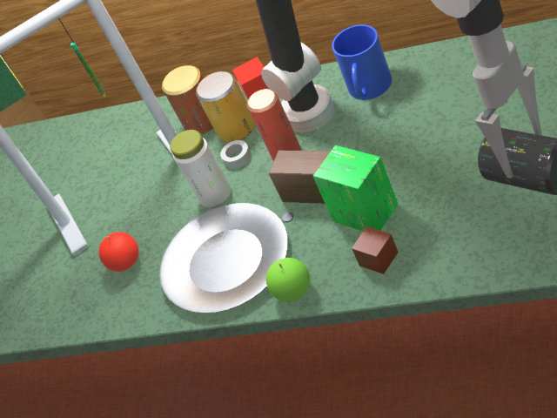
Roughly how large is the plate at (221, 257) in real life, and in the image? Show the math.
Real size ≈ 21.6 cm
Opposite edges: (166, 295), (279, 220)
Apparent size = √((279 − 166)² + (295 − 220)²) = 136 px
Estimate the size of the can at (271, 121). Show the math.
Real size ≈ 10.9 cm
Opposite edges: (258, 92), (284, 150)
Apparent size = √((284 − 258)² + (150 − 92)²) = 64 px
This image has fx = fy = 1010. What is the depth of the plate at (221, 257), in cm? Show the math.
Distance = focal length × real size ÷ apparent size = 1010 × 21.6 ÷ 136 = 160.4 cm
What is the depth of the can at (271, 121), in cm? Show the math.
Distance = focal length × real size ÷ apparent size = 1010 × 10.9 ÷ 64 = 172.0 cm
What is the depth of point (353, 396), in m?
2.35
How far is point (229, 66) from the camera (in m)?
2.18
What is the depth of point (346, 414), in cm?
232.9
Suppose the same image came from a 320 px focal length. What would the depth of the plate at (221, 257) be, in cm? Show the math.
Distance = focal length × real size ÷ apparent size = 320 × 21.6 ÷ 136 = 50.8 cm
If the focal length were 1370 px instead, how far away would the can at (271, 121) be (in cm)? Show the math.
Distance = focal length × real size ÷ apparent size = 1370 × 10.9 ÷ 64 = 233.3 cm
